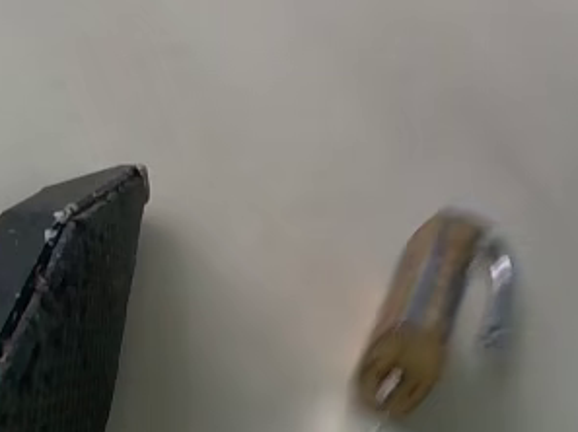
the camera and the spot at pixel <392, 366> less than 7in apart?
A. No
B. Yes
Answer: B. Yes
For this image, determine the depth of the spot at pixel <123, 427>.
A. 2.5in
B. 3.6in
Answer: B. 3.6in
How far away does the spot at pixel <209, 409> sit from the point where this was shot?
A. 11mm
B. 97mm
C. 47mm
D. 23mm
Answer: B. 97mm
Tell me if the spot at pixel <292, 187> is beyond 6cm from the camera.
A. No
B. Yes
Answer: B. Yes
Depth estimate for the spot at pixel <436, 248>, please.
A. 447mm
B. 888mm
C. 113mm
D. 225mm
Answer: C. 113mm
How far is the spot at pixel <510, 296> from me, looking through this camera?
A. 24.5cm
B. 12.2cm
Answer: B. 12.2cm
